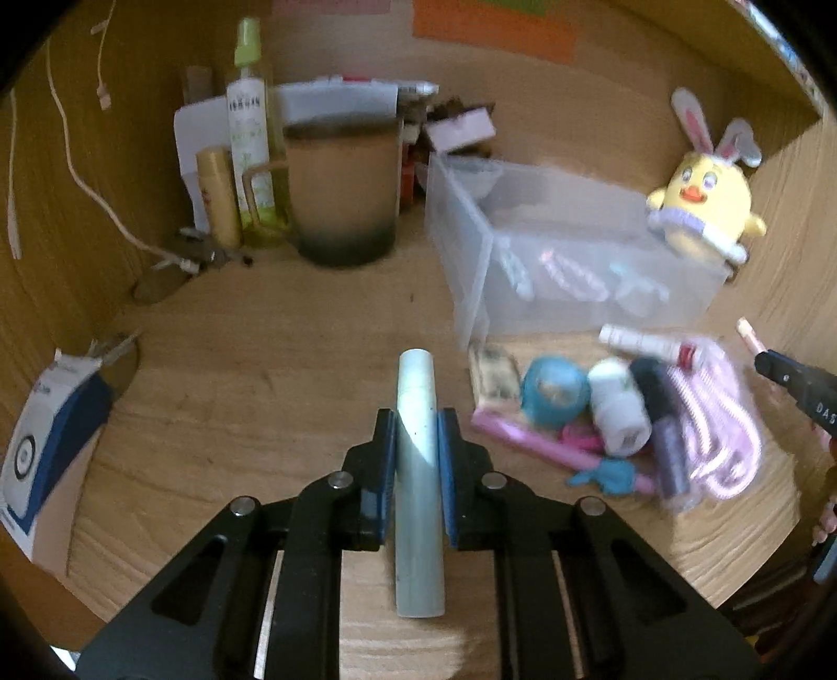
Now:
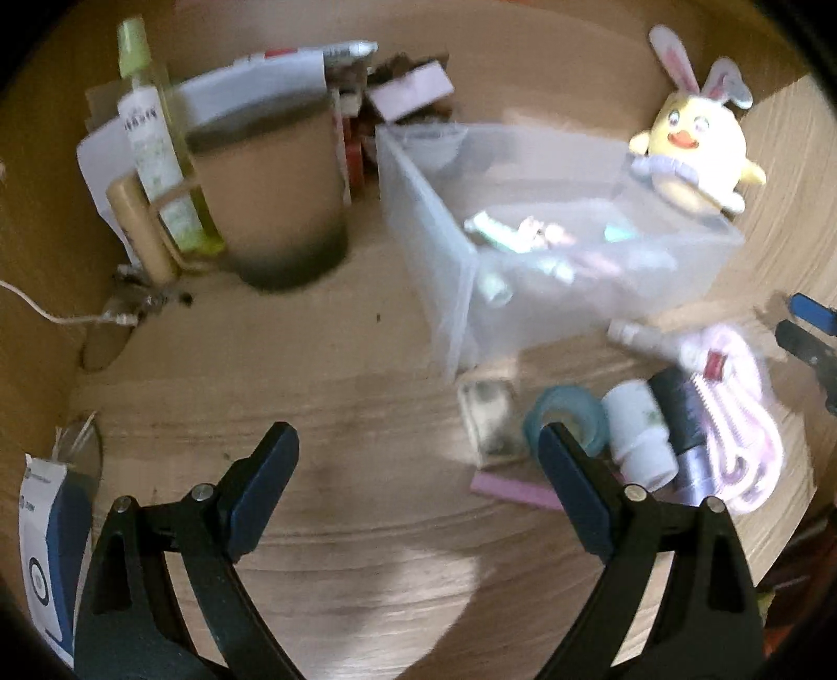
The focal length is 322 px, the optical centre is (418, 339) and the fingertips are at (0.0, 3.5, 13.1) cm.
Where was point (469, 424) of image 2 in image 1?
[475, 375]
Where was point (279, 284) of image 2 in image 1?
[331, 263]
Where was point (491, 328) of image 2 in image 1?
[502, 308]
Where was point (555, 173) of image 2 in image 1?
[575, 216]
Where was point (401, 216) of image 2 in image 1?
[441, 223]
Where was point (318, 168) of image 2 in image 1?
[384, 173]
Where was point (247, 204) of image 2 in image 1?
[325, 187]
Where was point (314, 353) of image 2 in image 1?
[355, 313]
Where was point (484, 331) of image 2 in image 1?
[496, 309]
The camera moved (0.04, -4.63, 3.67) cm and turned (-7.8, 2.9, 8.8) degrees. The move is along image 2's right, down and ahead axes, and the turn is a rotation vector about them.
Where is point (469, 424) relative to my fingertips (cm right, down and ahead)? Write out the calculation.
Match in image 1: (475, 375)
Lens distortion: small
With the camera's turn undone = (475, 375) rotated by (7.8, -2.9, -8.8) degrees = (460, 323)
Shift in y = 323 − 424 = -101 px
Pixels from centre = 323 − 339 = -16 px
Depth = (focal length × move down − pixels from centre × move ahead) ÷ shift = (322 × (-4.63) − (-16) × 3.67) ÷ (-101) = (-1490.86 − (-58.72)) ÷ (-101) = -1432.14 ÷ (-101) = 14.2 cm
Right of the camera ≈ 2.3 cm
Down from the camera ≈ 3.9 cm
From the fingertips = (right, down, depth) − fingertips = (2.3, 3.9, 14.2) − (0.0, 3.5, 13.1) = (2.3, 0.4, 1.1) cm
If I closed now, would that point be between the fingertips? maybe
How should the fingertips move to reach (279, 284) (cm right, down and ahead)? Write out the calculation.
Match in image 1: (331, 263)
Lens distortion: small
With the camera's turn undone = (331, 263) rotated by (7.8, -2.9, -8.8) degrees = (295, 230)
Shift in y = 230 − 284 = -54 px
Pixels from centre = 230 − 339 = -109 px
Depth = (focal length × move down − pixels from centre × move ahead) ÷ shift = (322 × (-4.63) − (-109) × 3.67) ÷ (-54) = (-1490.86 − (-400.03)) ÷ (-54) = -1090.83 ÷ (-54) = 20.2 cm
Right of the camera ≈ -9.4 cm
Down from the camera ≈ -3.7 cm
From the fingertips = (right, down, depth) − fingertips = (-9.4, -3.7, 20.2) − (0.0, 3.5, 13.1) = (-9.4, -7.2, 7.1) cm
If I closed now, would that point be between the fingertips? no
